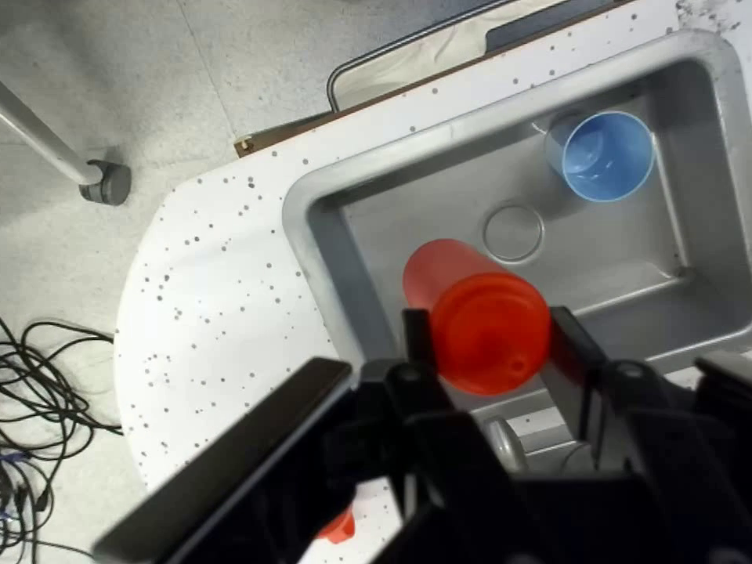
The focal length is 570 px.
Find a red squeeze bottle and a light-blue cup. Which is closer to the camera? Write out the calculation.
Red squeeze bottle: pixel (487, 308), depth ≈ 15.2 cm
Light-blue cup: pixel (599, 146), depth ≈ 37.3 cm
Compare the depths: 15.2 < 37.3
Answer: red squeeze bottle
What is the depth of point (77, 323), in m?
1.008
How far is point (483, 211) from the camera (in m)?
0.394
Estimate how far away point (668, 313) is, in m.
0.373
